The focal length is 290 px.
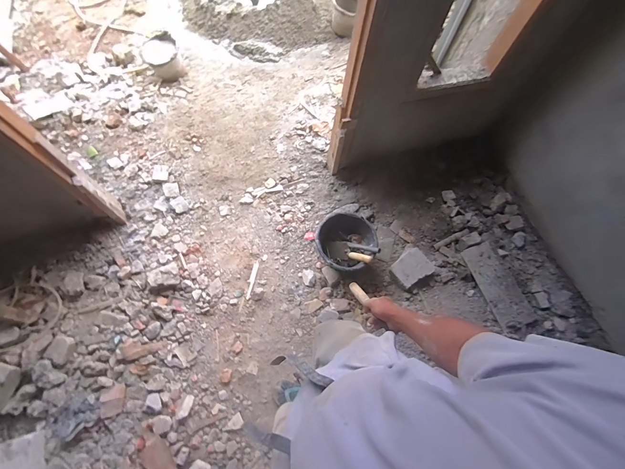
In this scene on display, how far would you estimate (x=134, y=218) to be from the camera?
1429mm

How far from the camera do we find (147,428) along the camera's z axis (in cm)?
106.9

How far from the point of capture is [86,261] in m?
1.296

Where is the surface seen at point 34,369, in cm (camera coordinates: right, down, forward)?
(-103.1, 50.0, 108.6)

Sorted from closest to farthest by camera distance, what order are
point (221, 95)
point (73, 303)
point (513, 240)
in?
point (73, 303)
point (513, 240)
point (221, 95)

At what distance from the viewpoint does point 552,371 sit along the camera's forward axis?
0.814 ft

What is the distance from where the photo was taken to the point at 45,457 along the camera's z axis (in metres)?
1.003

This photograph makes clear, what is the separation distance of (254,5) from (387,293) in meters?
2.135

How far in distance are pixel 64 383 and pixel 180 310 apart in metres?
0.461

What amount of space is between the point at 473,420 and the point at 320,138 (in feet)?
5.291

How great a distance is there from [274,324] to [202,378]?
0.354m

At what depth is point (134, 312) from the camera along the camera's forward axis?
1.232m

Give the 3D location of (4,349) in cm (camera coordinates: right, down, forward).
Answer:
(-117.2, 43.8, 111.3)

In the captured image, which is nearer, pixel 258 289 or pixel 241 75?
pixel 258 289

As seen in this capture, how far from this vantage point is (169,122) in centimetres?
167.7

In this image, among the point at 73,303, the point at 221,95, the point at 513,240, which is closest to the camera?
the point at 73,303

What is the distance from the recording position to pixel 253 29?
2047 mm

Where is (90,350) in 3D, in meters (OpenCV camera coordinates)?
(-0.874, 0.457, 1.156)

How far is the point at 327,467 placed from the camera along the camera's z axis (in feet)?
1.066

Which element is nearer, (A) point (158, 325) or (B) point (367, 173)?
(A) point (158, 325)

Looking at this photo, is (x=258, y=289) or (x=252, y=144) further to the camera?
(x=252, y=144)

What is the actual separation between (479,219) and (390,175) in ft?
1.647

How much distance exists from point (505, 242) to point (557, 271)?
24.1 cm
